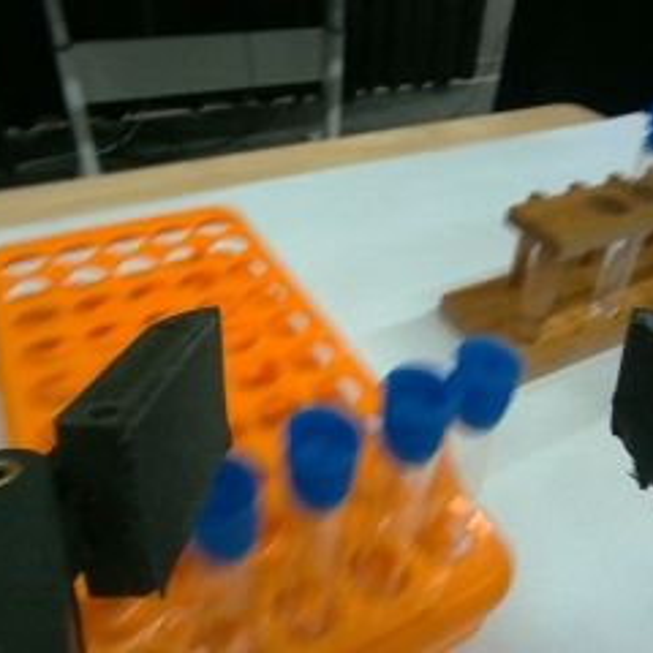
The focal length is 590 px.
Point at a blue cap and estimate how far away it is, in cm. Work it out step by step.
Pixel: (325, 439)
Edge pixels: (323, 409), (323, 510)
Size in the image = 510 - 409 = 101 px
True size ≈ 2.0 cm
Depth = focal length * true size / size in the image = 590 * 2.0 / 101 = 11.7 cm
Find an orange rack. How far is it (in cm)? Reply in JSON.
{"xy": [80, 287], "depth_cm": 25.9}
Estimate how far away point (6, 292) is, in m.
0.251
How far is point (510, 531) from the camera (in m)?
0.235
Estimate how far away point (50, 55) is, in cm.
188.2
